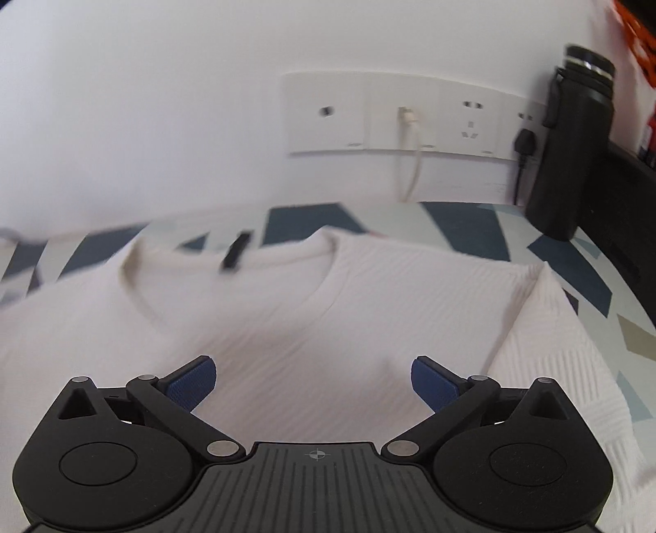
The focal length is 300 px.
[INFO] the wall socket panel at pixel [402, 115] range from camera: 28.8cm
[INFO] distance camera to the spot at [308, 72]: 25.7cm
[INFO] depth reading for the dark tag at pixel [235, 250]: 28.7cm
